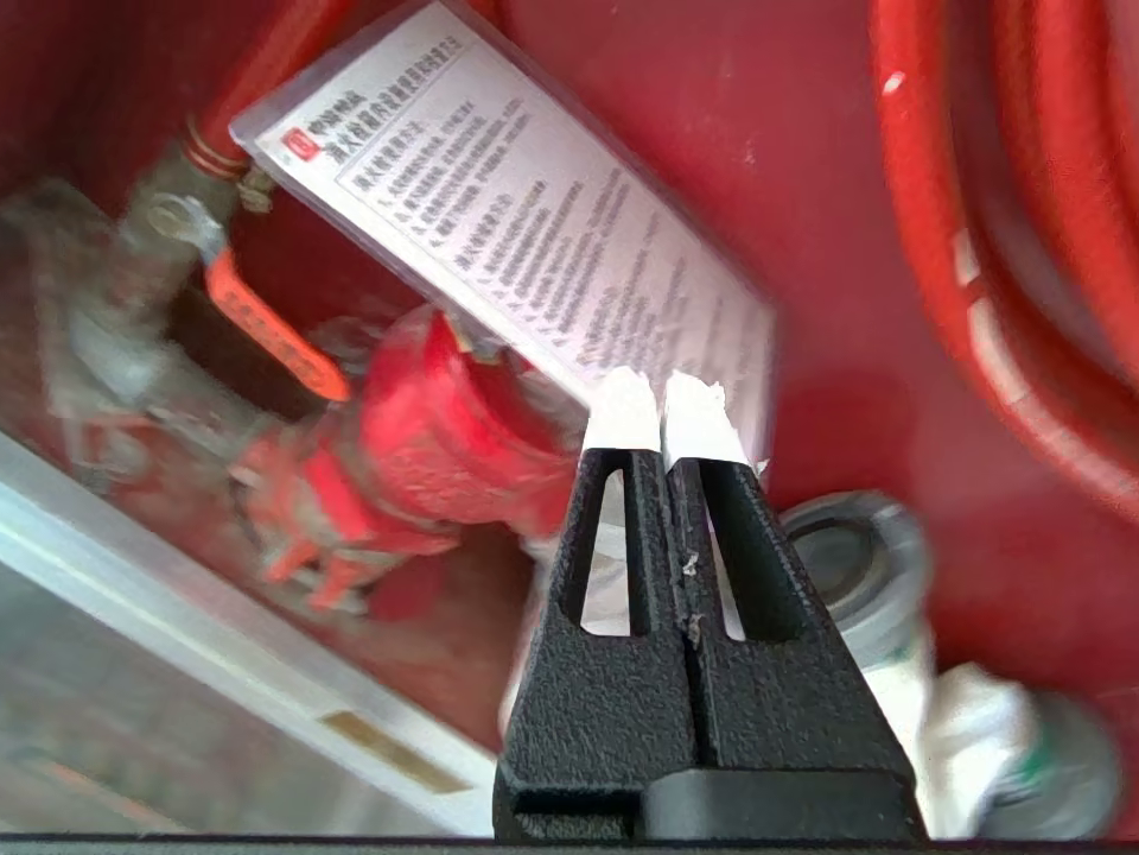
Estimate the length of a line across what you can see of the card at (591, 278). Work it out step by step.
Actual span ≈ 18.7 cm
Opposite edges: (327, 55), (767, 427)
Apparent span = √((767 − 327)² + (427 − 55)²) = 576 px
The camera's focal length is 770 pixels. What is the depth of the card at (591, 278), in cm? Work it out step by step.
Distance = focal length × actual span ÷ apparent span = 770 × 18.7 ÷ 576 = 25.0 cm
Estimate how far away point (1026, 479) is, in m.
0.402
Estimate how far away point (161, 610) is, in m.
0.378
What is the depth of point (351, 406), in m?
0.360
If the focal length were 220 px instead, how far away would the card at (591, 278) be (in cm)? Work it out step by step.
Distance = focal length × actual span ÷ apparent span = 220 × 18.7 ÷ 576 = 7.1 cm
